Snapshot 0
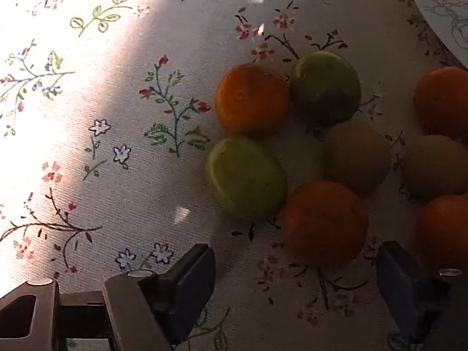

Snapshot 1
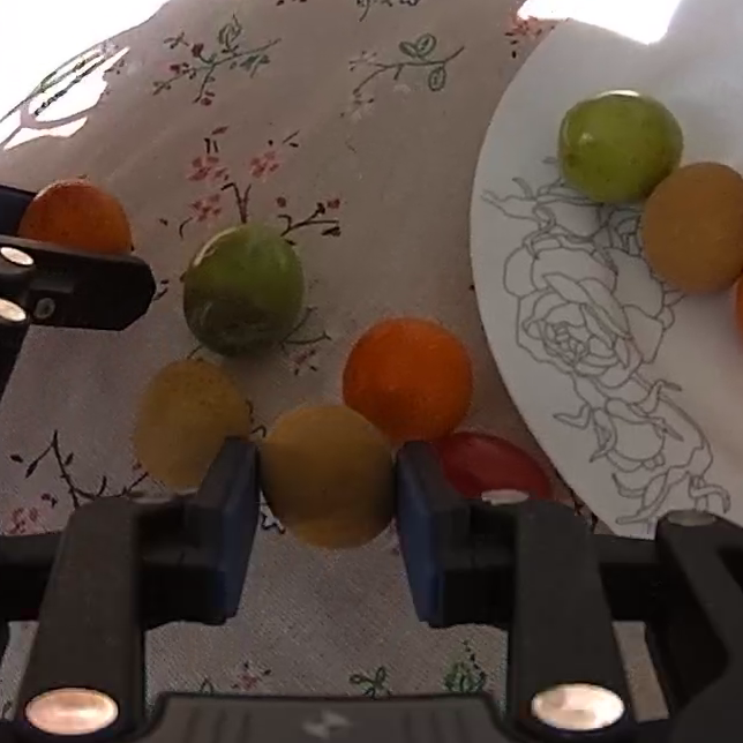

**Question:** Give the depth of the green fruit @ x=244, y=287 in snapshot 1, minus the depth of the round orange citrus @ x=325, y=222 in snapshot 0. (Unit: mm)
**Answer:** 46 mm.

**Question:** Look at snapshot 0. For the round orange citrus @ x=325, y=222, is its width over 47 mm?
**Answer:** No.

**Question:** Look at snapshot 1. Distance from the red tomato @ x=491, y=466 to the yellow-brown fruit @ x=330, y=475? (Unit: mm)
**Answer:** 49 mm.

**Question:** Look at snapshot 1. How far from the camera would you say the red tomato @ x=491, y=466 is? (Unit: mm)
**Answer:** 173 mm.

